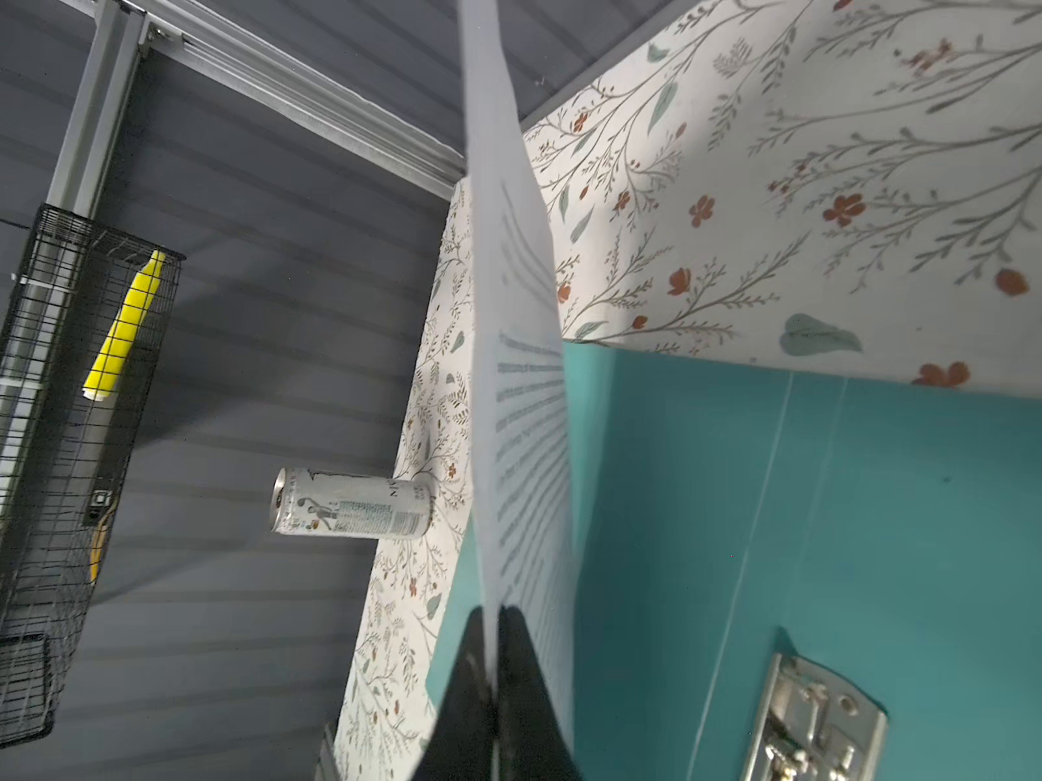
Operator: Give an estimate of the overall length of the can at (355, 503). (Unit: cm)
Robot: About 14.9 cm.
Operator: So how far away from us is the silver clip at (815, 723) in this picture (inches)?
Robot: About 6.4 in.
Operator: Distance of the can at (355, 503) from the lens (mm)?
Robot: About 412 mm.
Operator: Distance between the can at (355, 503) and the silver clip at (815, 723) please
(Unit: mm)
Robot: About 355 mm.
